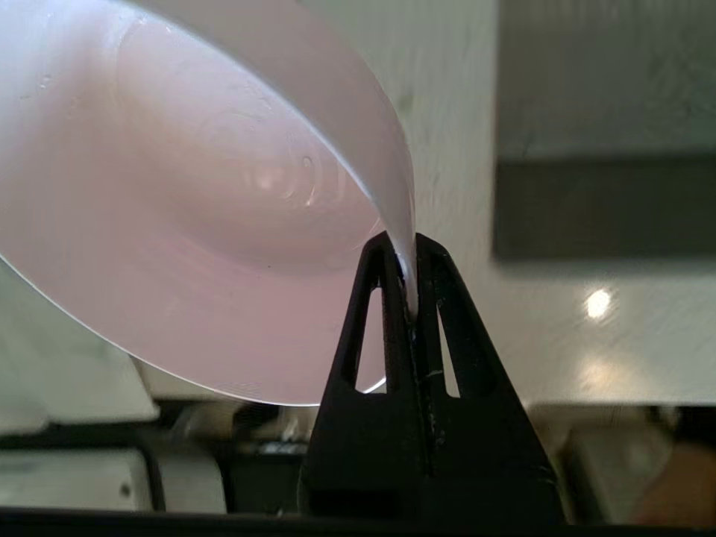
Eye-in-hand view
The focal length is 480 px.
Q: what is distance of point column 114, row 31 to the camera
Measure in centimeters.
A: Approximately 13.3 centimeters.
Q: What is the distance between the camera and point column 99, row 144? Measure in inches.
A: Approximately 6.2 inches.
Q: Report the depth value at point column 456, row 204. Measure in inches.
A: Approximately 11.9 inches.
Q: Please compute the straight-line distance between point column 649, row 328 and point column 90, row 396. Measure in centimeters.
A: Approximately 41.6 centimeters.
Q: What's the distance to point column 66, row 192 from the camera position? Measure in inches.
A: Approximately 6.2 inches.
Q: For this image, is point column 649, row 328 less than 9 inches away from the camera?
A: No.
